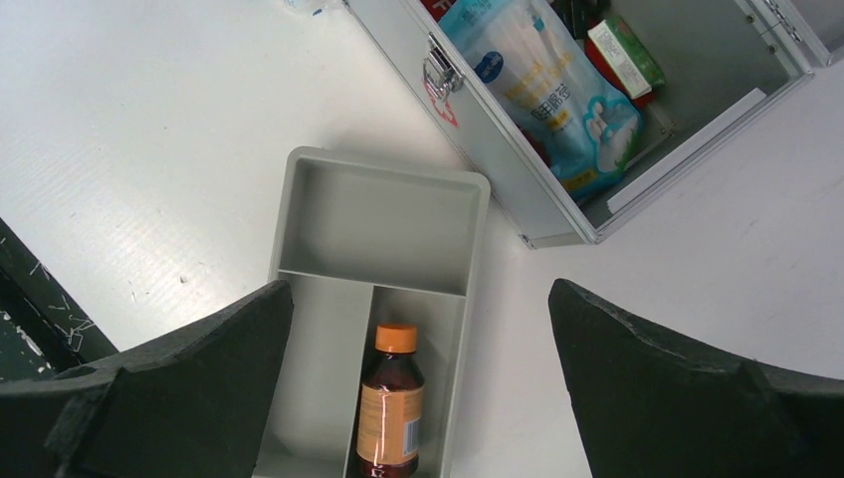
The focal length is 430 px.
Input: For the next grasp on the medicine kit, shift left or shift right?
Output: right
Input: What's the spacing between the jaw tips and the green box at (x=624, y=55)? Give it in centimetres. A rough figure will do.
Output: 25 centimeters
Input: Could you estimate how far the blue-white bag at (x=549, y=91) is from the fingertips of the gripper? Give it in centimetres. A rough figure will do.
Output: 20 centimeters
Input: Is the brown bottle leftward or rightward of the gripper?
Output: left
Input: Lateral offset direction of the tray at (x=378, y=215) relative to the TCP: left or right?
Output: left
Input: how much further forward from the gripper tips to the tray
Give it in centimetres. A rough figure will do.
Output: 14 centimeters
